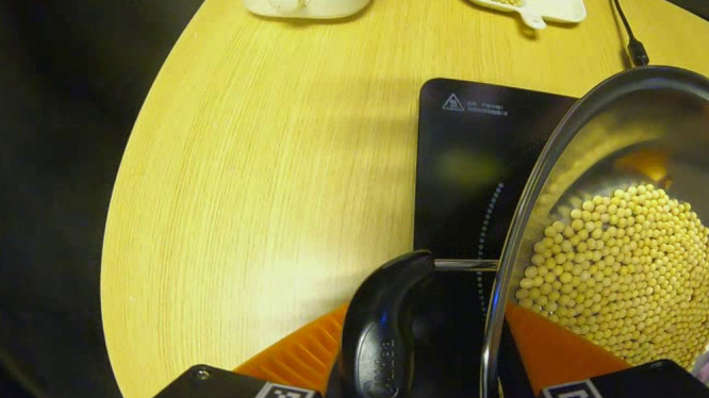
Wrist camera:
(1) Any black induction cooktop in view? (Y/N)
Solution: Y
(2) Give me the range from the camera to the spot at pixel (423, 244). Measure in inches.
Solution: 7.1 in
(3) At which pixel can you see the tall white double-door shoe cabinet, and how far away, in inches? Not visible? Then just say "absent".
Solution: absent
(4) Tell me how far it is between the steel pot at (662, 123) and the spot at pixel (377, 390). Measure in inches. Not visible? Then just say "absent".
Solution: 7.9 in
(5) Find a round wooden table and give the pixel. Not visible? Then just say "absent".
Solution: (258, 150)
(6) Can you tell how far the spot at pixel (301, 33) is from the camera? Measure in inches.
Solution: 10.2 in
